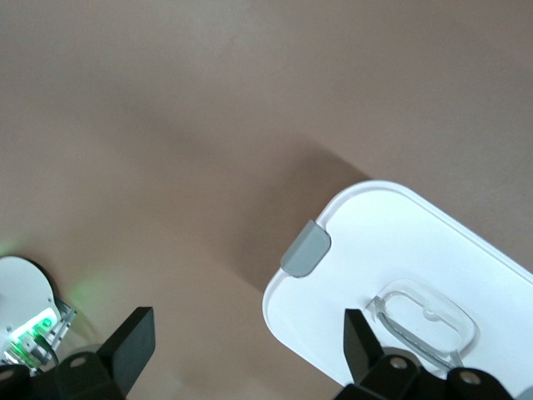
For alignment with the lid at (416, 259), would you move the gripper left or right? Answer in JSON.
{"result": "right"}

Distance from the jaw tips to the lid at (416, 259) along the approach axis, in metres? Answer in JSON.
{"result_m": 0.186}

